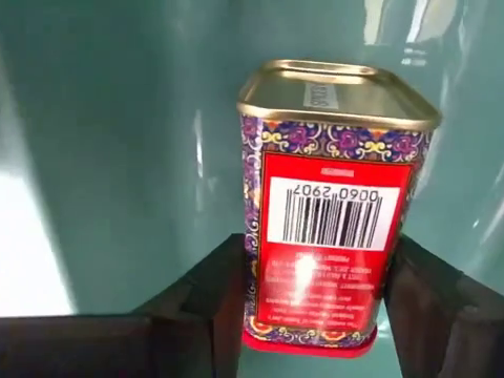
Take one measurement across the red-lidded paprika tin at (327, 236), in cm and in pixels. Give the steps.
Physical size ≈ 8.9 cm
Opposite edges: (317, 354), (342, 64)
Size in pixels = √((342 − 317)² + (354 − 64)²) = 291 px
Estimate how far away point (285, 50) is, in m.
0.131
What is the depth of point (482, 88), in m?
0.132
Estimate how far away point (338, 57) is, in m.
0.131
